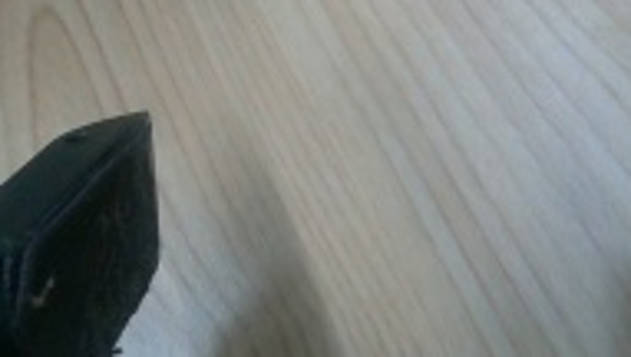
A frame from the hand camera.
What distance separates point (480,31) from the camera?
13.7 centimeters

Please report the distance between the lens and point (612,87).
12.8 centimeters

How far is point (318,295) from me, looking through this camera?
11.9 centimeters

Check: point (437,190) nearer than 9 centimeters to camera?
no

